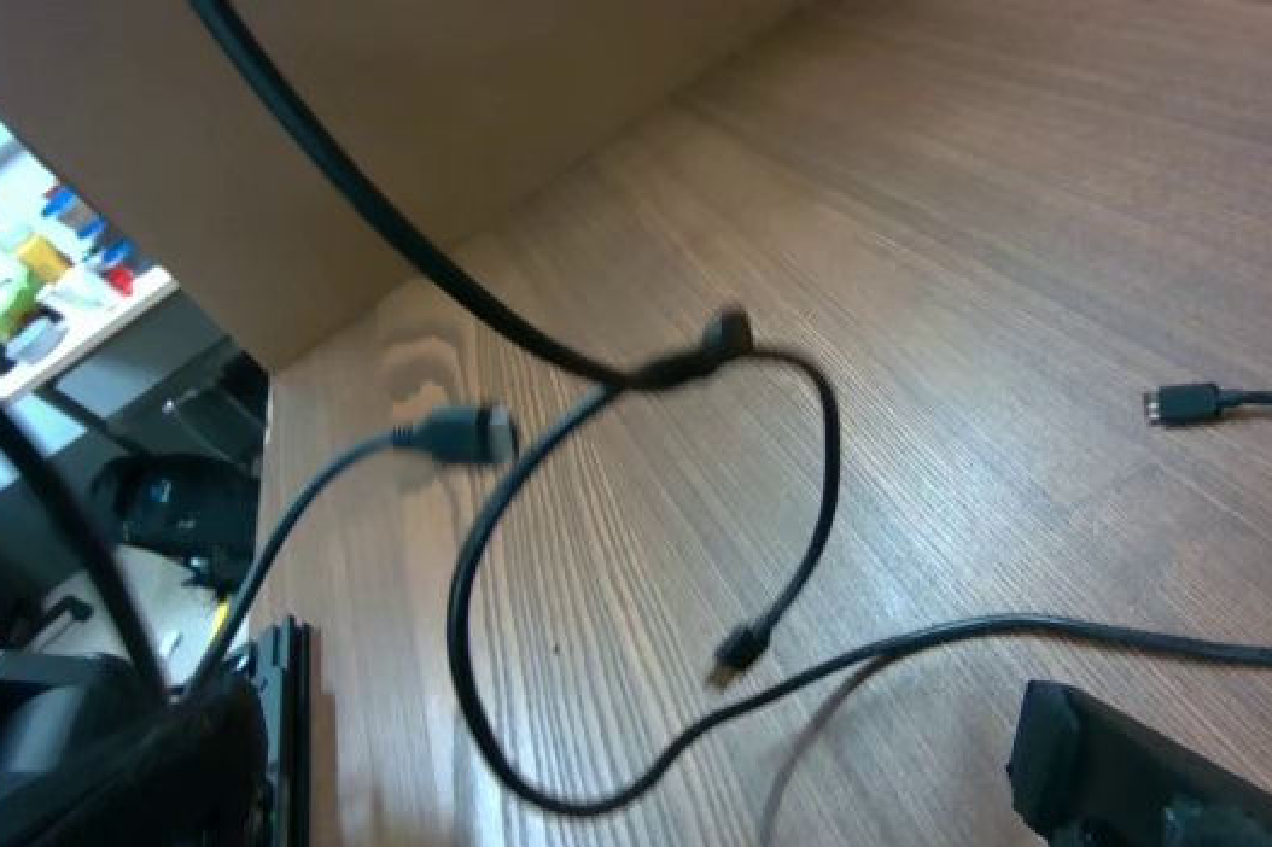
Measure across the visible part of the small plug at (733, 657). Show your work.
Physical size ~ 3.4 cm
Edge pixels: (711, 683), (759, 629)
Size in pixels = sqrt((759 - 711)**2 + (683 - 629)**2) = 72 px
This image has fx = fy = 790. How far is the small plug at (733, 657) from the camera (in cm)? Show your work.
Distance from the camera = focal length * physical size / size in pixels = 790 * 3.4 / 72 = 37.3 cm
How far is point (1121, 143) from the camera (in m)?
0.464
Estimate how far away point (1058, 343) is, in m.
0.395
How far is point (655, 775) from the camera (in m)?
0.348
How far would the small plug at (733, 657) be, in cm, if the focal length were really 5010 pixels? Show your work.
Distance from the camera = focal length * physical size / size in pixels = 5010 * 3.4 / 72 = 236.6 cm
